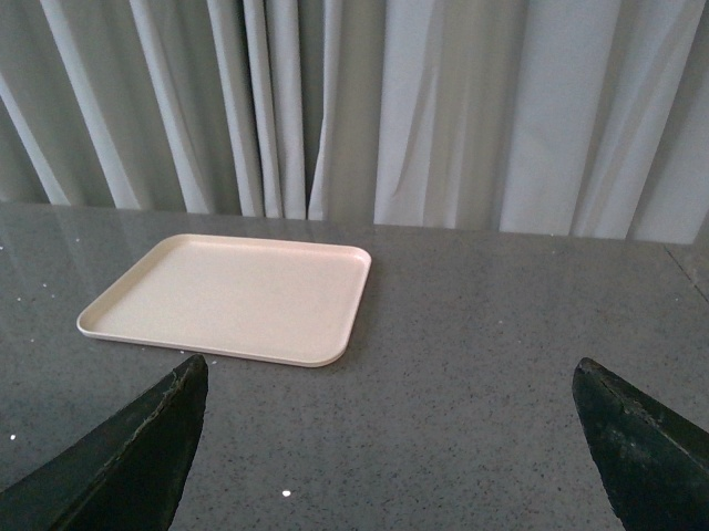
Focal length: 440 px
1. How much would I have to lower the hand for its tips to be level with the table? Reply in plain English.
The tips are 24.0 cm up.
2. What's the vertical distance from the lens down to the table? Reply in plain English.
It's 31.2 cm up.
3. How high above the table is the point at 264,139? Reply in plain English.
Its height is 14.2 cm.
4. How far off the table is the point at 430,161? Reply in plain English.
It's 12.1 cm up.
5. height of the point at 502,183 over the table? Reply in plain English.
Its height is 8.2 cm.
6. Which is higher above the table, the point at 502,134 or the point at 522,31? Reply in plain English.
It's the point at 522,31.
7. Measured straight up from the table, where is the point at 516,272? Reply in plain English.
Its height is 0.0 cm.
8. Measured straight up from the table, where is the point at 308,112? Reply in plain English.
Its height is 17.7 cm.
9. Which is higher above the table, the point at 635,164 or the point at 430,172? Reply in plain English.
It's the point at 635,164.
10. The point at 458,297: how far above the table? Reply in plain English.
It's 0.0 cm up.
